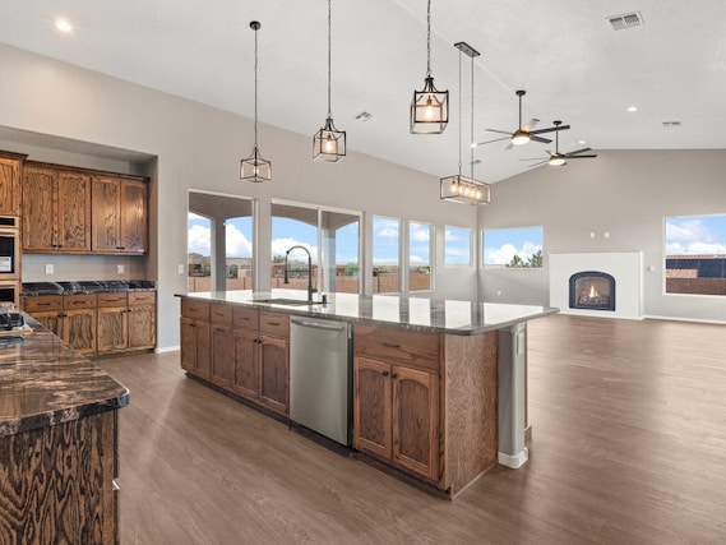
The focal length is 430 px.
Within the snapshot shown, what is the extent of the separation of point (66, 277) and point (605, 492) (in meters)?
5.99

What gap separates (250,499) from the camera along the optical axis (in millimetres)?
2114

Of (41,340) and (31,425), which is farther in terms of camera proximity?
(41,340)

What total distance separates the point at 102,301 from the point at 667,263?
35.1 feet

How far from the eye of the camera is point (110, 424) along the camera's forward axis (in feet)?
3.13

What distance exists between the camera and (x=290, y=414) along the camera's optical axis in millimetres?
2991

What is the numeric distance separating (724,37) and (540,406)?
13.4 feet

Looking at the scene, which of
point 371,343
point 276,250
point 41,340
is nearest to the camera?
point 41,340

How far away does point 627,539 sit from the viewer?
1873mm

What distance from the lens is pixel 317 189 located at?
7.68 metres

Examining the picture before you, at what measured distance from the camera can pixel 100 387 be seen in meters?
1.02

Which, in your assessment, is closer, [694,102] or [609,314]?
[694,102]

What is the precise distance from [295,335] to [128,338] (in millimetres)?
3541

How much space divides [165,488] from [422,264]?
8.69m

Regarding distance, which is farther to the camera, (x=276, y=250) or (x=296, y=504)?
(x=276, y=250)

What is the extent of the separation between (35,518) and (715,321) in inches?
439

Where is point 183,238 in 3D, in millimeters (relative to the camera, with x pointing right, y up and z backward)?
(-2510, 481, -5891)

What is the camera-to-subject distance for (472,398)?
2.35 metres

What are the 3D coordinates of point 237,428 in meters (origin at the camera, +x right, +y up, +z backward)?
(-0.89, -1.11, -3.03)

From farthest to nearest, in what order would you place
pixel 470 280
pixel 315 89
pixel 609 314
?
pixel 470 280
pixel 609 314
pixel 315 89

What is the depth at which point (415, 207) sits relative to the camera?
32.9ft

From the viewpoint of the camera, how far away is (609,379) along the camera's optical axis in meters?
4.46

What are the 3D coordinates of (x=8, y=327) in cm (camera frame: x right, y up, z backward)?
(-149, -23, -174)
